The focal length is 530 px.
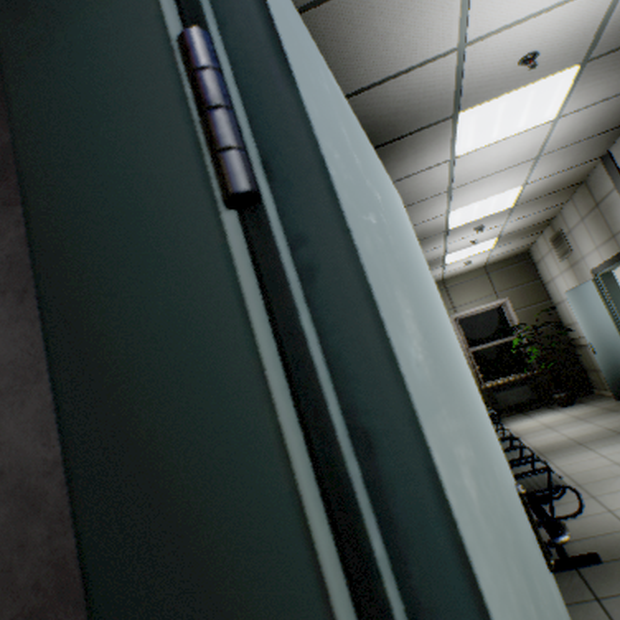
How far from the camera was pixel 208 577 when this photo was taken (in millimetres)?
424

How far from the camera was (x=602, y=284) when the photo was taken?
29.3ft

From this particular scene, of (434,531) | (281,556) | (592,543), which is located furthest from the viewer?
(592,543)

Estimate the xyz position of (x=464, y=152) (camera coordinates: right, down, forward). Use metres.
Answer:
(1.49, -1.57, 5.21)

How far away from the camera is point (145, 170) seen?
0.47 m

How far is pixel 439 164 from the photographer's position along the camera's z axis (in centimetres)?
533

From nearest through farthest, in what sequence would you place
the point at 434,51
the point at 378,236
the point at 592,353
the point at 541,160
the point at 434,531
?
the point at 434,531 → the point at 378,236 → the point at 434,51 → the point at 541,160 → the point at 592,353

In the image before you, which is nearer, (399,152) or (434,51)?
(434,51)

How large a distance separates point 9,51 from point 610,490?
593 centimetres

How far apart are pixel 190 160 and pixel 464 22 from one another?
10.7 ft

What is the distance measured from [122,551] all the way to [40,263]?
267 mm

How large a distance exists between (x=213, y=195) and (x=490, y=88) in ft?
13.8

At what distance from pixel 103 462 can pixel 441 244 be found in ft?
29.6

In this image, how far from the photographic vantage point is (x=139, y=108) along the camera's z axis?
480 mm

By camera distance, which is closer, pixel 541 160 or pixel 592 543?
pixel 592 543

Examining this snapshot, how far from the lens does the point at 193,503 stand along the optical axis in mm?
432

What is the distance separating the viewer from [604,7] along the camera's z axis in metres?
3.44

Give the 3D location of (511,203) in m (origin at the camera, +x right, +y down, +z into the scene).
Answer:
(2.88, -1.58, 7.82)

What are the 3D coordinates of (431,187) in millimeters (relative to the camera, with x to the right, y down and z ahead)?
(1329, -1398, 5928)

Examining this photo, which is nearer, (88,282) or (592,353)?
(88,282)

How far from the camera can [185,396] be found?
0.44 meters

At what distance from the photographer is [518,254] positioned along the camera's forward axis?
12.8m

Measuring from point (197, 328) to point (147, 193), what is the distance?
137mm
